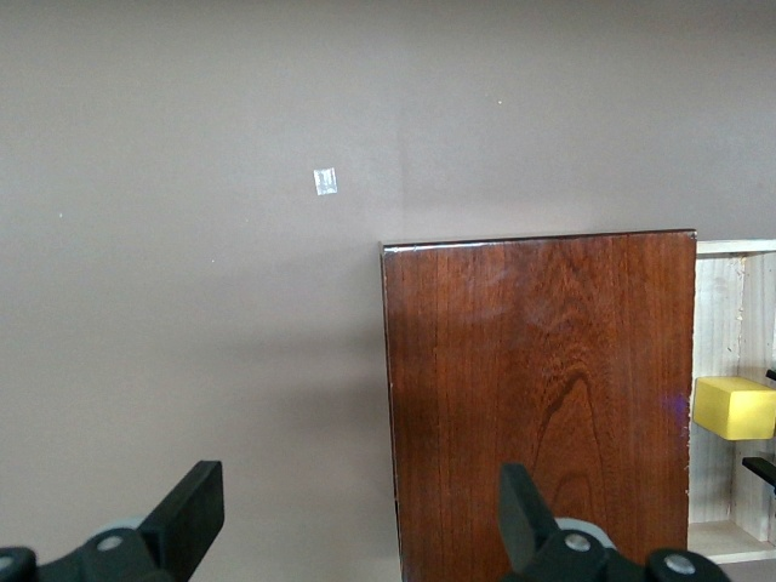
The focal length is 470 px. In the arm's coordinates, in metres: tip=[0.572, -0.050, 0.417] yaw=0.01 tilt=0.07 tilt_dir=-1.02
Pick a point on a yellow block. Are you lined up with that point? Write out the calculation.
Yellow block: pixel (734, 406)
Where the gripper would land: (370, 295)
Gap right in the image ~ 0.347 m
Gap up in the image ~ -0.092 m
Image right, in the arm's axes = (cos(yaw), sin(yaw)) = (cos(0.01), sin(0.01)) = (1.000, 0.010)
Image up, in the arm's axes = (-sin(yaw), cos(yaw)) = (-0.010, 1.000)
Move = gap right * image right + gap up * image up = 0.347 * (1.000, 0.010) + (-0.092) * (-0.010, 1.000) = (0.348, -0.089) m
Goal = tip + move = (0.572, -0.050) + (0.348, -0.089) = (0.920, -0.139) m
Distance to move = sqrt(0.348**2 + (-0.089)**2) = 0.359 m
Lined up (within 0.02 m)? 0.359 >= 0.02, so no
